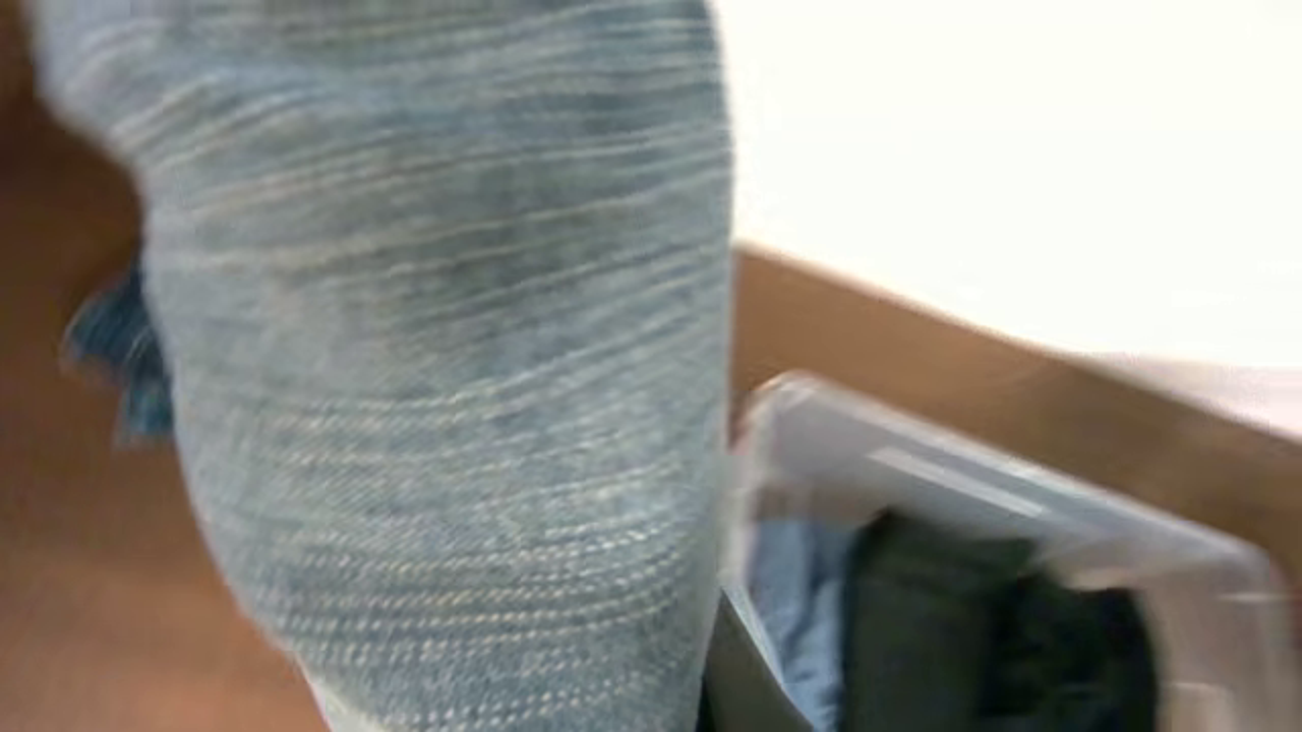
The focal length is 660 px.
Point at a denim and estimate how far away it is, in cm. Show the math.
Location: (110, 338)
Edges: (97, 294), (136, 439)
Size in pixels = √((136 - 97)² + (439 - 294)²) = 150 px
Actual size ≈ 10.0 cm
Distance from the camera = focal length · actual size / size in pixels = 660 · 10.0 / 150 = 44.0 cm
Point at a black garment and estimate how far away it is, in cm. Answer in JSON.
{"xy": [987, 651], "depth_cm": 46.1}
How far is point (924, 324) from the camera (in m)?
0.656
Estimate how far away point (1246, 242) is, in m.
0.516
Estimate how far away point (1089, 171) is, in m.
0.498
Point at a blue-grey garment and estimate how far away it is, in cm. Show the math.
Location: (802, 547)
Edges: (762, 622), (841, 628)
Size in pixels = √((841 - 762)² + (628 - 622)²) = 79 px
Actual size ≈ 5.4 cm
Distance from the camera = focal length · actual size / size in pixels = 660 · 5.4 / 79 = 45.1 cm
